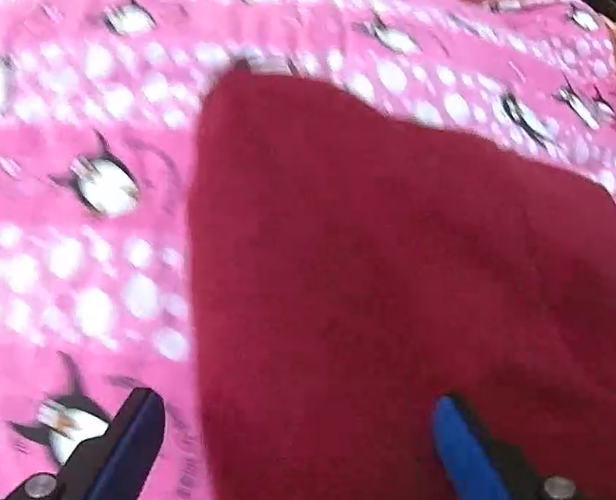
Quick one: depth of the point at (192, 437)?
6.2 in.
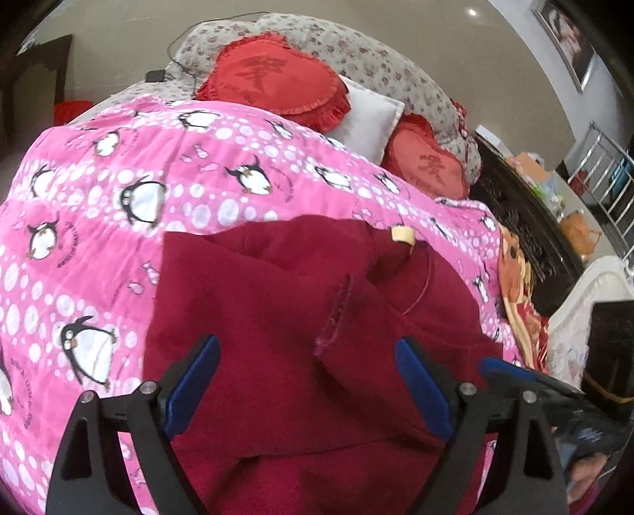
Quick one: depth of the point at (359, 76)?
24.1 in.
